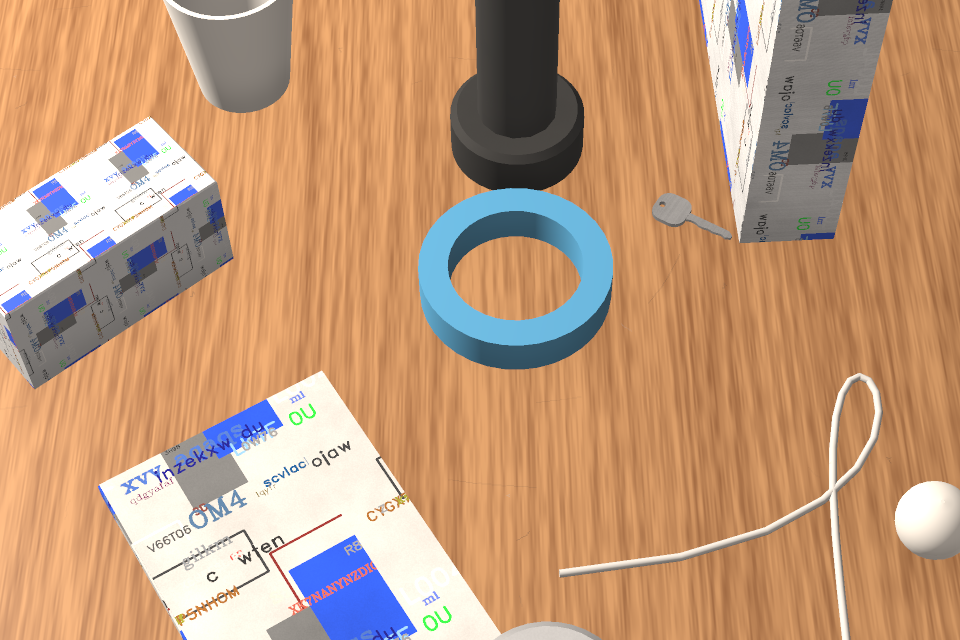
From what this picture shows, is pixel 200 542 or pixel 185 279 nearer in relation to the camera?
pixel 200 542

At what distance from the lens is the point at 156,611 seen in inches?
35.27

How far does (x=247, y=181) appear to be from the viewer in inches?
41.51

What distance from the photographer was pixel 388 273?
1.01 metres

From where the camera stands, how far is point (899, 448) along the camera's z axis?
3.095 ft

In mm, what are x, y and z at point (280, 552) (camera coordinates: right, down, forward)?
(-102, 119, 901)

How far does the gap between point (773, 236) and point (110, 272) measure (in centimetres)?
37.5

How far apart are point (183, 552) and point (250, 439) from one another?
73 millimetres

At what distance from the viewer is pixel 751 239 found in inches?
40.12

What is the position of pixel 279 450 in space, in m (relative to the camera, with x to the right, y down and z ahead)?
(-0.106, 0.069, 0.935)

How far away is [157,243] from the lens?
37.89 inches

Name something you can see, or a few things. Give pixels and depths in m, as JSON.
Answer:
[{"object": "box", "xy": [104, 248], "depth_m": 0.938}]

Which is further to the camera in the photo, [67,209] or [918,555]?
[67,209]

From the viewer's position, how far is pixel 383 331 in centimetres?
99.1

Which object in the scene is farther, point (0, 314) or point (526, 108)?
point (526, 108)

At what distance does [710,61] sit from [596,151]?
0.10m

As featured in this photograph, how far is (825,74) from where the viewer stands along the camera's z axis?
35.66 inches

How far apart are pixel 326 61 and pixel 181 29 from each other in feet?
0.37
